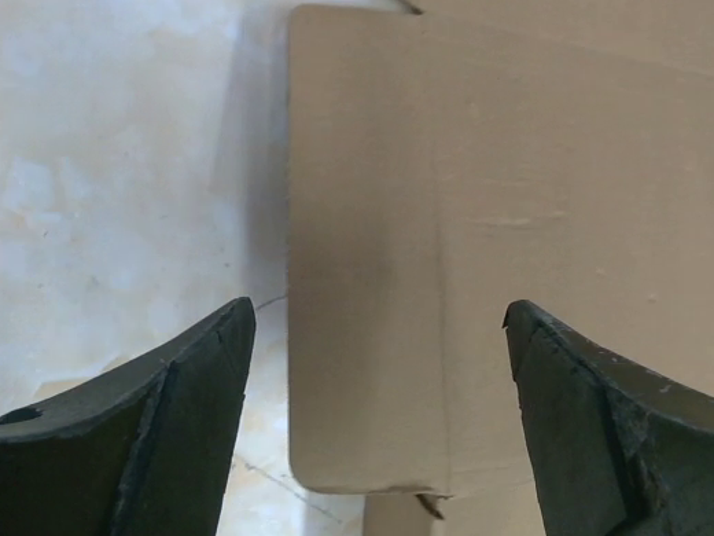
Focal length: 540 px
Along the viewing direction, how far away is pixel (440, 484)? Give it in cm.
18.2
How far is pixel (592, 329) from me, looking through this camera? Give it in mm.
210
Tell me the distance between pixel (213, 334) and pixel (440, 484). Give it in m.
0.104
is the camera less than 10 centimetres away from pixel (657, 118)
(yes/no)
no
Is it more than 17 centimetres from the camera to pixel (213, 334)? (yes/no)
no
